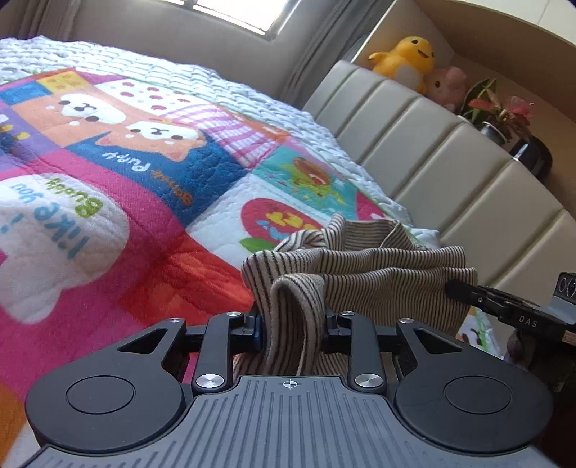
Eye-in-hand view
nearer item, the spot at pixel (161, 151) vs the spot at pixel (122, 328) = the spot at pixel (122, 328)
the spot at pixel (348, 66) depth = 992 mm
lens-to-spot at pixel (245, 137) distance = 498 mm
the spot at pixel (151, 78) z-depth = 536 mm
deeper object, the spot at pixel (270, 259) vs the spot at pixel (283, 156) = the spot at pixel (283, 156)
